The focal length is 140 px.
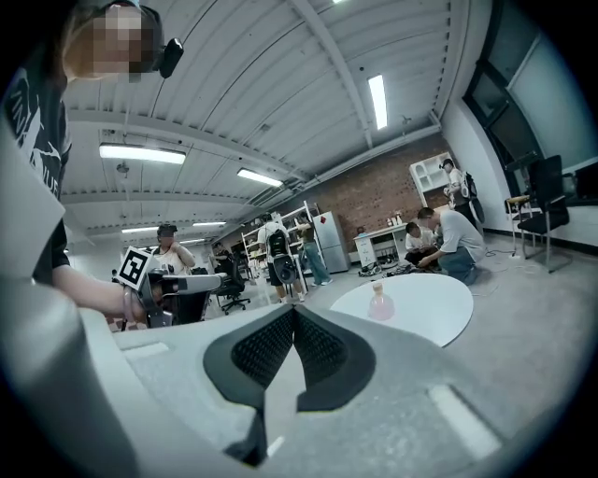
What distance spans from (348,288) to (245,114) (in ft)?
10.269

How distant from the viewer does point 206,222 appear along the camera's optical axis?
4.491m

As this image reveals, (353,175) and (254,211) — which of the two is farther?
(254,211)

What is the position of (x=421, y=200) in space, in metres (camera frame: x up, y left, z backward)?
(0.822, -2.847, -2.554)

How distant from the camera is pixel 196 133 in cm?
148.1

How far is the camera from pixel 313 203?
408.8cm

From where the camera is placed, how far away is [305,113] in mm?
1825

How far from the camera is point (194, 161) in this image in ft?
6.805

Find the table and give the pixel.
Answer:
(429,307)

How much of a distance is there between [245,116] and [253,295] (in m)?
3.780

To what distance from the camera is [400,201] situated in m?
2.894

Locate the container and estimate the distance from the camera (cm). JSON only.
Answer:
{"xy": [377, 303], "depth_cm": 36.4}

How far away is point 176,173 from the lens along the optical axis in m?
2.111

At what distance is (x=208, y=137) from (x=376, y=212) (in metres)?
3.752

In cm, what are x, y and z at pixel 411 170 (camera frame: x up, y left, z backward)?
(149.6, -259.6, -251.2)

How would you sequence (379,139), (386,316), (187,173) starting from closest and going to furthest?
(386,316)
(187,173)
(379,139)

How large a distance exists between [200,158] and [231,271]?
2.301 m

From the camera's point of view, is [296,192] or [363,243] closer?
[363,243]

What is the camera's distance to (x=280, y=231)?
2.179 metres
